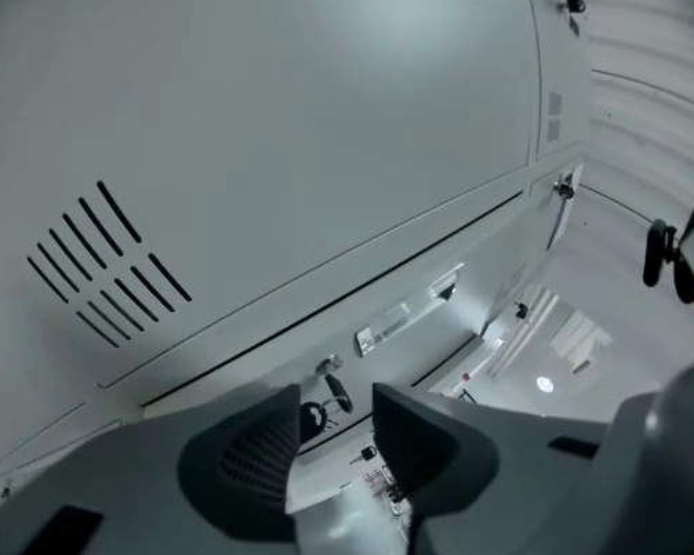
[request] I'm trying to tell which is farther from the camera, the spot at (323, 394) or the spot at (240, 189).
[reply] the spot at (323, 394)
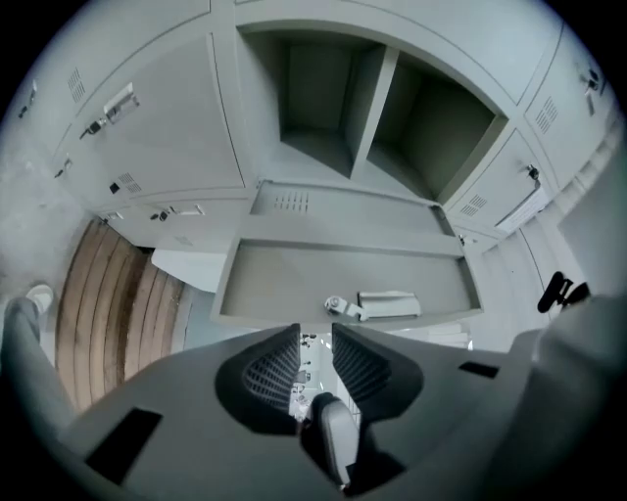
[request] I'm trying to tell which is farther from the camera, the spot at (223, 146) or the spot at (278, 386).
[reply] the spot at (223, 146)
